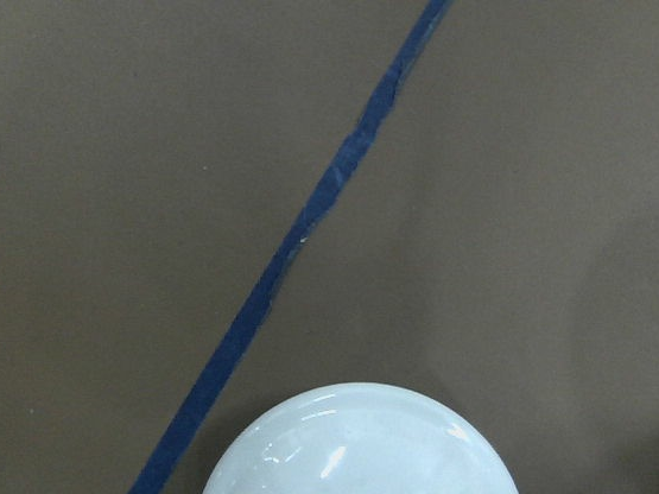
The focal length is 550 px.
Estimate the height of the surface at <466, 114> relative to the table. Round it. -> about 0 in
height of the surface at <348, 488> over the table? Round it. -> about 1 in
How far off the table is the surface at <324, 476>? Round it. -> about 1 in
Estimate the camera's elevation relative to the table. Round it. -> about 8 in
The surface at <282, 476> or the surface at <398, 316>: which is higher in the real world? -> the surface at <282, 476>
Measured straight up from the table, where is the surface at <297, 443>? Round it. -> about 1 in
